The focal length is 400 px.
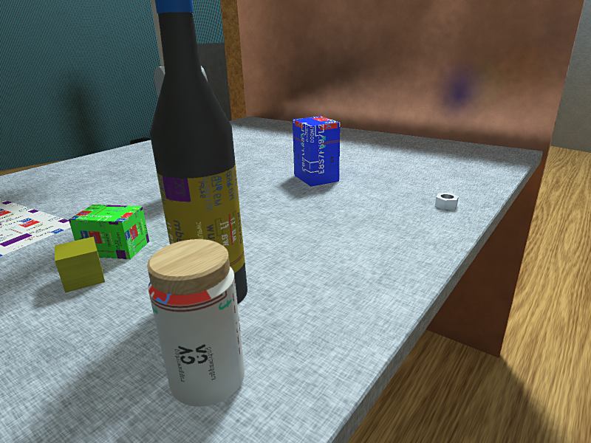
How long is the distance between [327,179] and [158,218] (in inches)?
12.61

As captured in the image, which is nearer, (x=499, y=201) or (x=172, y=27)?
(x=172, y=27)

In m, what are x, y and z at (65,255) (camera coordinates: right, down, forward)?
(-0.263, 0.039, 0.460)

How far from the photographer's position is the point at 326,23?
1.157 metres

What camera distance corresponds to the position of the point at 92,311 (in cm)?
43.5

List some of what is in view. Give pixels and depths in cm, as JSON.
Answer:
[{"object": "cube", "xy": [78, 264], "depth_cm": 46.5}, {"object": "nut", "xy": [446, 201], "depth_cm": 64.4}, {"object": "bottle", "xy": [194, 146], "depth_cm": 35.1}, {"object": "jar", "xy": [197, 320], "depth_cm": 27.8}]

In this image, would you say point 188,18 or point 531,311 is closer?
point 188,18

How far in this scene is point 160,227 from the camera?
62.5 centimetres

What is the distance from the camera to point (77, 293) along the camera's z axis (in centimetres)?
46.7

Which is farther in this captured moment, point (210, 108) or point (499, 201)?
point (499, 201)

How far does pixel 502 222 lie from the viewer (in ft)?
3.458

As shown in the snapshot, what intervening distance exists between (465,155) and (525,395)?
0.672 meters

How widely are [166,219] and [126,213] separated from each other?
0.168m

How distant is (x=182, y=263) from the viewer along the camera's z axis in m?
0.281

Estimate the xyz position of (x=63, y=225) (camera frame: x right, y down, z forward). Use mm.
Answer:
(-369, 6, 641)

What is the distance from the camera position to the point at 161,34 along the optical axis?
33.9 cm

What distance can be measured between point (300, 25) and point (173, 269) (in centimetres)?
112.7

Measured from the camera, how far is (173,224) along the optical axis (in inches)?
15.31
